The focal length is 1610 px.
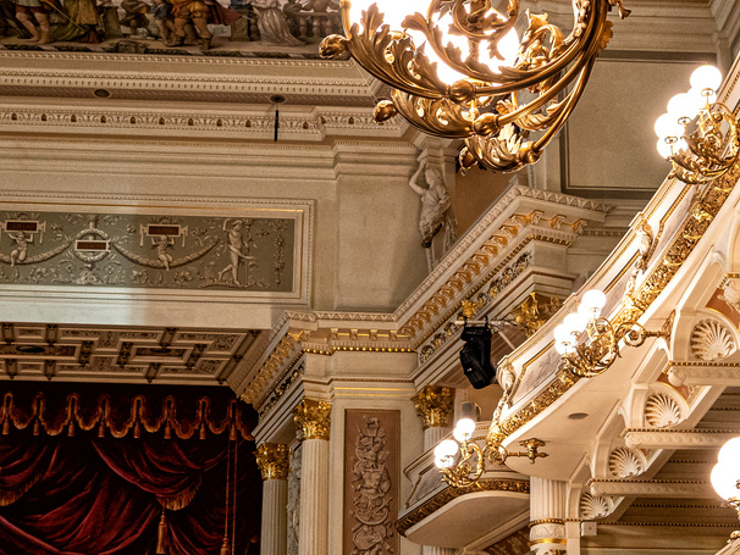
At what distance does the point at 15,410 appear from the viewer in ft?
55.5

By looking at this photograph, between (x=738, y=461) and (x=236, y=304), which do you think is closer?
(x=738, y=461)

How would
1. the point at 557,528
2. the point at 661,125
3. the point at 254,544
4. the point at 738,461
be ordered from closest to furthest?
1. the point at 738,461
2. the point at 661,125
3. the point at 557,528
4. the point at 254,544

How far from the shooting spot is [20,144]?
1520cm

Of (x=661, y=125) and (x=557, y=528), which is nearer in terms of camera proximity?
(x=661, y=125)

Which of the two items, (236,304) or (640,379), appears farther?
(236,304)

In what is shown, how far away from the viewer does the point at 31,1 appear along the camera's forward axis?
574 inches

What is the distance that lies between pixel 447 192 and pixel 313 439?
2.53 meters

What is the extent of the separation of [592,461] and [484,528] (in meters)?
3.06

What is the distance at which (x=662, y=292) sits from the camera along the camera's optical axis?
8.62m

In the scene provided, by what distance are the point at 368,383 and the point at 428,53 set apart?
11.2 metres

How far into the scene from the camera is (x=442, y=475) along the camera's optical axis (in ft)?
40.9

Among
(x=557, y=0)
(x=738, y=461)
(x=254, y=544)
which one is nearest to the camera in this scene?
(x=738, y=461)

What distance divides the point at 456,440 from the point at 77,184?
5346 millimetres

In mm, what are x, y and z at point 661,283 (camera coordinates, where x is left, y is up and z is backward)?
(-1572, -39, -8614)

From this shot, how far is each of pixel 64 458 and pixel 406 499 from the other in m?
4.36

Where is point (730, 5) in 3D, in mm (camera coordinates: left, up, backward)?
(-3026, 2283, -13167)

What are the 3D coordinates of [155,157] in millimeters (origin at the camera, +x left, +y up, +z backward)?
(1976, 1123, -15232)

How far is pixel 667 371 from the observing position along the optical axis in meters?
8.97

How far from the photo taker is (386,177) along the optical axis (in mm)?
15217

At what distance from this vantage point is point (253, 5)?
1443cm

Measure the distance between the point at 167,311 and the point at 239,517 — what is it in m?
2.86

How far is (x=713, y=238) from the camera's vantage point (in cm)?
783
